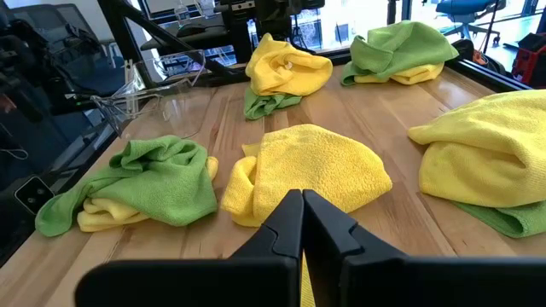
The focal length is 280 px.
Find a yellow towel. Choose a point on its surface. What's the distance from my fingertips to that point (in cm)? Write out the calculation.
Where the fingertips would meet: at (305, 201), depth: about 10.9 cm
Yellow towel: at (285, 71), depth: about 55.3 cm
Ahead = object depth - fingertip depth = 55.3 - 10.9 = 44.4 cm
Right of the fingertips: about 0.3 cm
Down from the fingertips: about -18.4 cm
Distance = sqrt(ahead^2 + right^2 + down^2) = sqrt(44.4^2 + 0.3^2 + (-18.4)^2) = 48.1 cm
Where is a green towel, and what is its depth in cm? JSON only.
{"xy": [260, 105], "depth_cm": 54.7}
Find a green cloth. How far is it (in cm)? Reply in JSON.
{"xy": [406, 45], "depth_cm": 56.4}
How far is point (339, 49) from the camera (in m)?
0.771
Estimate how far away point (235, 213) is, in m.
0.293
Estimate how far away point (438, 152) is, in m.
0.318
